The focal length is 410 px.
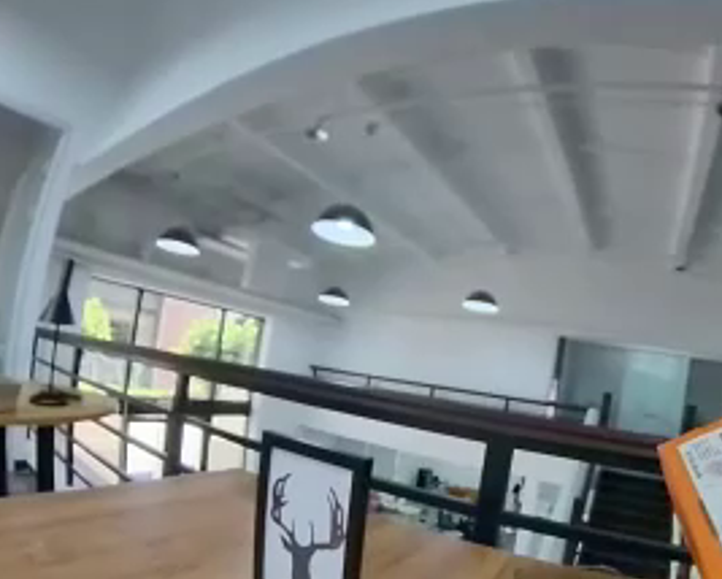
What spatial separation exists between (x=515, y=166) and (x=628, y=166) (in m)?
1.34

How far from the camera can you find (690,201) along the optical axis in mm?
3749

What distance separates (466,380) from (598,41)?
230.93 inches

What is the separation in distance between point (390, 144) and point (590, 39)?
3815 millimetres

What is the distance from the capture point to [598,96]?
3.27 metres

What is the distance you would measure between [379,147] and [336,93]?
999 millimetres

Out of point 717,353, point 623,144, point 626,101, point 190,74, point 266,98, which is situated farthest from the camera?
point 717,353

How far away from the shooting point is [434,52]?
4.741ft

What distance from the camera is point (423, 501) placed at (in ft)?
2.95

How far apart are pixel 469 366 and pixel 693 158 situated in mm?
4472

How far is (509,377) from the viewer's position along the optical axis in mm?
6074

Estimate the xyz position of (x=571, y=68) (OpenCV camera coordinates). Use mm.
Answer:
(1631, -1982, 3125)

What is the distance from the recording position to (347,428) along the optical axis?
7.73m

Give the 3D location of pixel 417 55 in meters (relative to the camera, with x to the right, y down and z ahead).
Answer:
(0.160, -0.862, 1.481)

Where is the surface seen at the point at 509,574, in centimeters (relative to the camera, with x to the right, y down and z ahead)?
(20.8, 44.5, 51.4)

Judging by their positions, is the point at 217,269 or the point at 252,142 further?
the point at 217,269

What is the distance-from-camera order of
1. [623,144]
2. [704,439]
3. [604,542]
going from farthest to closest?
[623,144] > [604,542] > [704,439]

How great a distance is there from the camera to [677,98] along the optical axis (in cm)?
279.7

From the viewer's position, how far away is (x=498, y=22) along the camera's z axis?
1.22m

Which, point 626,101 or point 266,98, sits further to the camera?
point 626,101

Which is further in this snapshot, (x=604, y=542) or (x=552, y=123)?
(x=552, y=123)

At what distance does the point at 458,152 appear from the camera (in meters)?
4.84

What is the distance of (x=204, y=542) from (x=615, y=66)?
3.94m
